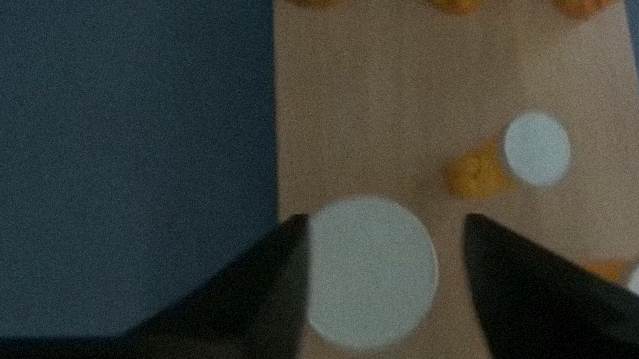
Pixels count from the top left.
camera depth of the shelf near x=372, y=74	0.225 metres
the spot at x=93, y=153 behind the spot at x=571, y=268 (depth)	0.168 metres
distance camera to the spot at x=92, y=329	0.233 metres
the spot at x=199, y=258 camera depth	0.242 metres
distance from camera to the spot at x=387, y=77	0.226 metres
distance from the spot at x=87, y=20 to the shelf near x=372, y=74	0.154 metres
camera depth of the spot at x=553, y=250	0.223 metres
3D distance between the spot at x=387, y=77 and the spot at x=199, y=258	0.129 metres
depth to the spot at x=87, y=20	0.255 metres
